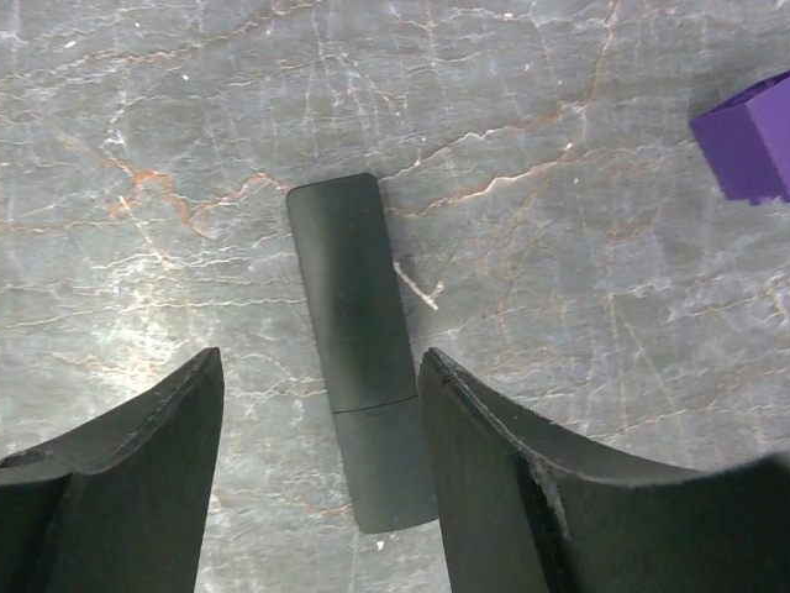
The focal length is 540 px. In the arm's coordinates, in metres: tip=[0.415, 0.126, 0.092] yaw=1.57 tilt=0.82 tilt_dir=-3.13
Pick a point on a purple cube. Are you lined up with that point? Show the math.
Purple cube: at (781, 131)
Spot straight below the gripper: (325, 326)
Error right in the picture ≈ 0.165 m
Error up in the picture ≈ 0.073 m
Picture right, in the arm's axes = (cos(yaw), sin(yaw)) = (cos(1.57), sin(1.57)) = (0.001, 1.000)
Picture up, in the arm's axes = (-sin(yaw), cos(yaw)) = (-1.000, 0.001)
Move = error right × picture right + error up × picture up = 0.165 × (0.001, 1.000) + 0.073 × (-1.000, 0.001) = (-0.073, 0.165) m
Goal = tip + move = (0.415, 0.126) + (-0.073, 0.165) = (0.342, 0.291) m
Length of the move = √((-0.073)² + 0.165²) = 0.180 m
Lined up (within 0.02 m)? 0.180 ≥ 0.02, so no
